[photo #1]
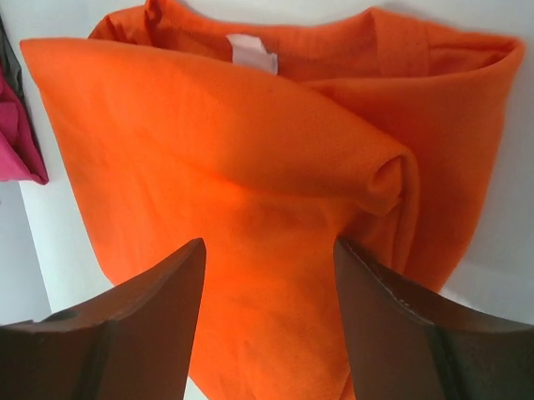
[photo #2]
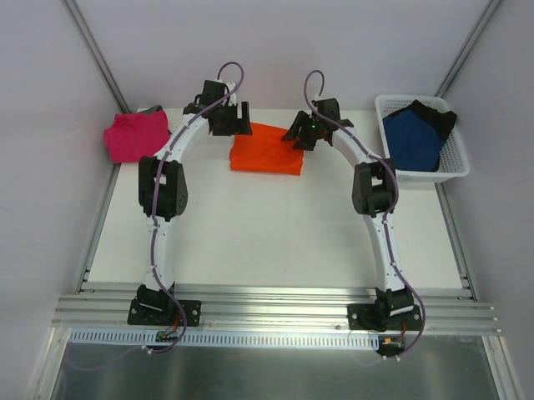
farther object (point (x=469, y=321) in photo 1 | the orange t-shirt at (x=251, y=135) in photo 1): orange t-shirt at (x=251, y=135) in photo 1
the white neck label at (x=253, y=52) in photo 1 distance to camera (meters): 0.168
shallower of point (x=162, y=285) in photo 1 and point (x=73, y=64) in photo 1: point (x=162, y=285) in photo 1
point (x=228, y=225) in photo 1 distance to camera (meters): 0.186
